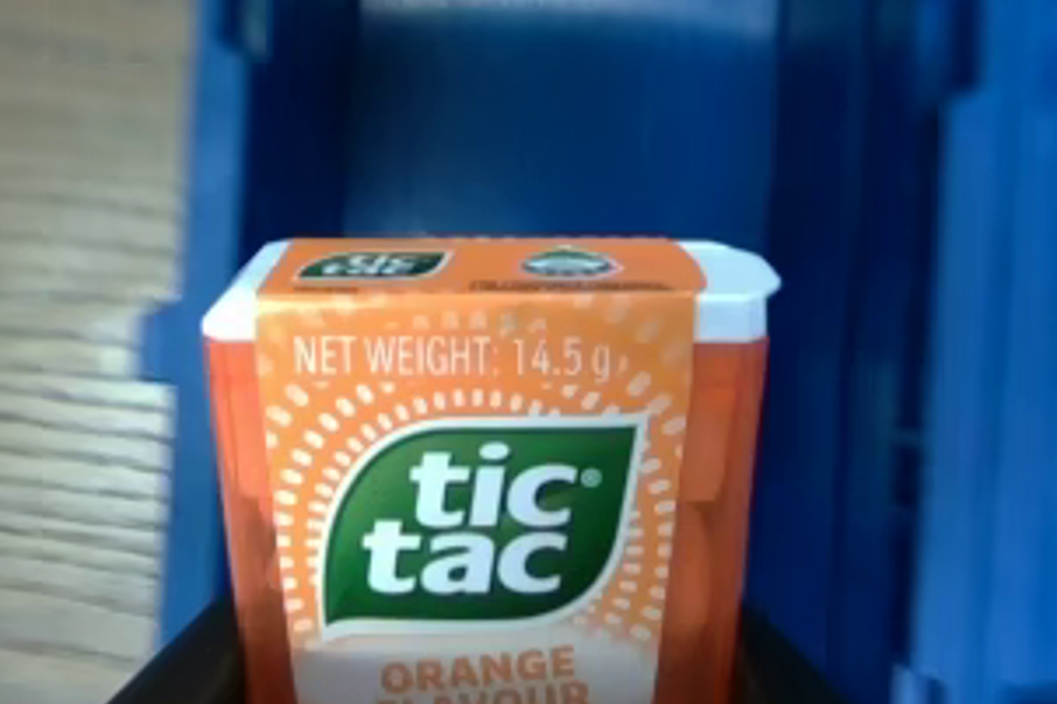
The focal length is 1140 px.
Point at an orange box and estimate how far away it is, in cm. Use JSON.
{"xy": [484, 397], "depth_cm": 6.9}
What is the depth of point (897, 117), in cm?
15.2
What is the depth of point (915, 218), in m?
0.15
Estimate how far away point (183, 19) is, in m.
0.22
